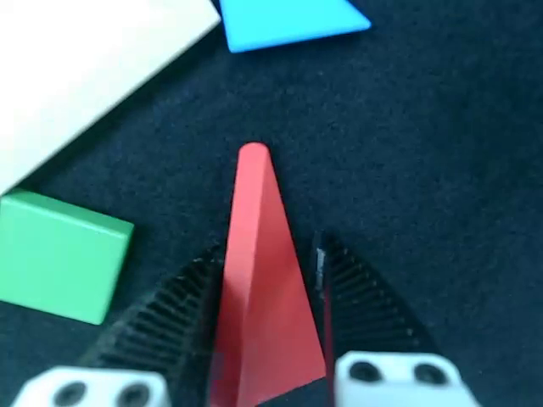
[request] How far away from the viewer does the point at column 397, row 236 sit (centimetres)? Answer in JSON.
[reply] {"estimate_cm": 13.1}
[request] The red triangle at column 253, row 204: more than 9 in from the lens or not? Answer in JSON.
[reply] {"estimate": false}
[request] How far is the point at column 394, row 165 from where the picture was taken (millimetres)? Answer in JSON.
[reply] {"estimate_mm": 119}
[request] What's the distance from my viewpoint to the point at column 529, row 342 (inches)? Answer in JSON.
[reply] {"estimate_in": 6.1}
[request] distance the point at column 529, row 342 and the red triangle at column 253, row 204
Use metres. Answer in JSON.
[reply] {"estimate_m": 0.131}
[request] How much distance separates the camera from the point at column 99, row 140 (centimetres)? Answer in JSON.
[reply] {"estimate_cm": 11.1}
